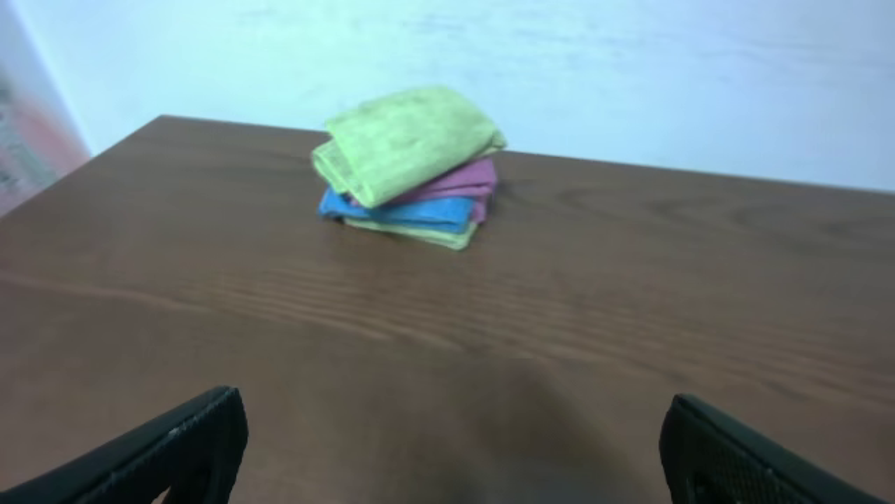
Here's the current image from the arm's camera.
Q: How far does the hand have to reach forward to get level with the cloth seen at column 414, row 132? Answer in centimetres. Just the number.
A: 37.0
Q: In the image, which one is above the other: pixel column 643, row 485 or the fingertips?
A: the fingertips
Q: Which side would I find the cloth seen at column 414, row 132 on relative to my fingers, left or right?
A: left
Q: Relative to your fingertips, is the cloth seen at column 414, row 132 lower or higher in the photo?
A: higher
